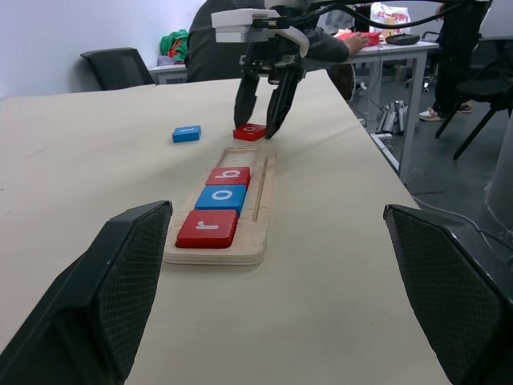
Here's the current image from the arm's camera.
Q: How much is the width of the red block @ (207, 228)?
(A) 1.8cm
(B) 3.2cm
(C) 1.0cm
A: B
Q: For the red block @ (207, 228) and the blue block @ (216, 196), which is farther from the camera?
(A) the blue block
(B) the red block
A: A
